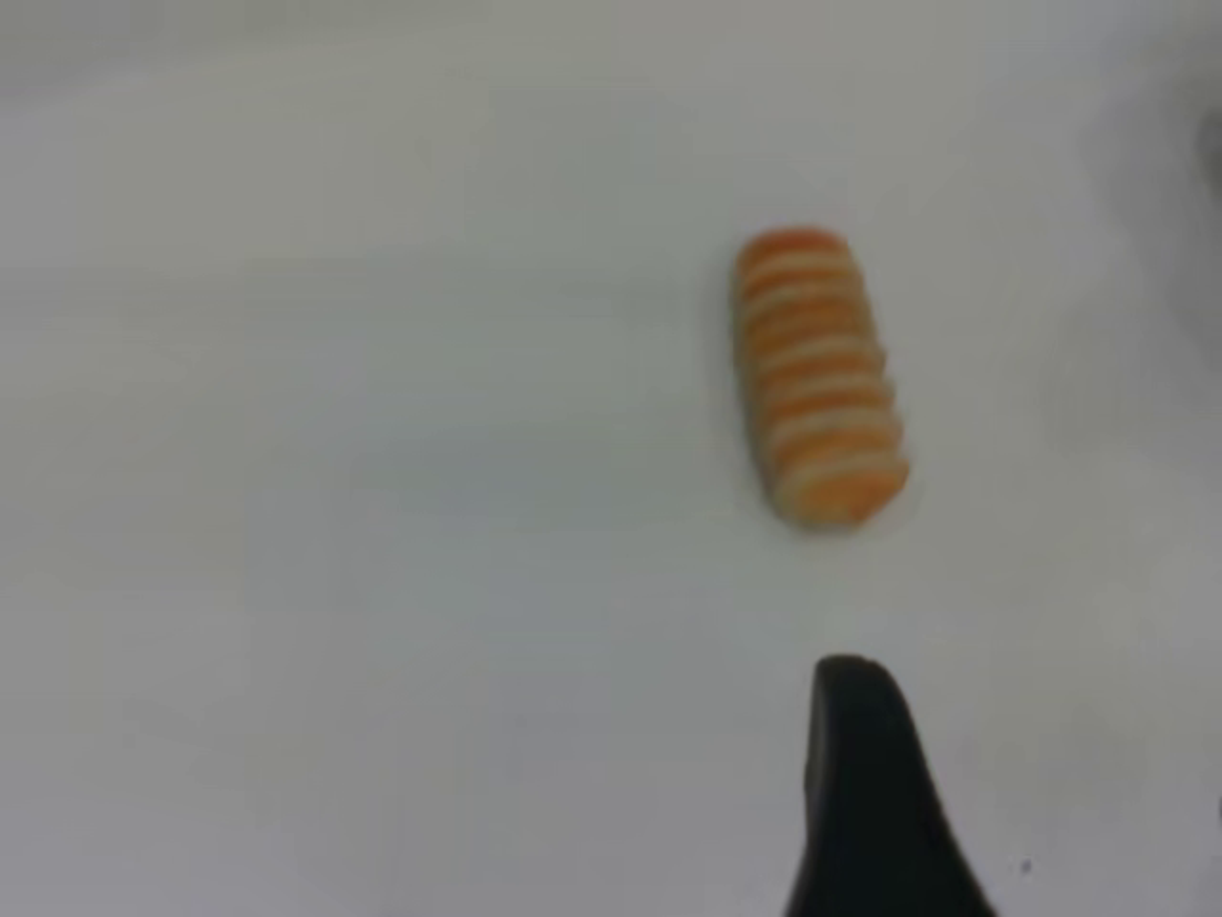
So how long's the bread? 14.8 centimetres
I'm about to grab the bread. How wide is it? 6.6 centimetres
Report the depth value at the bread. 51.9 centimetres
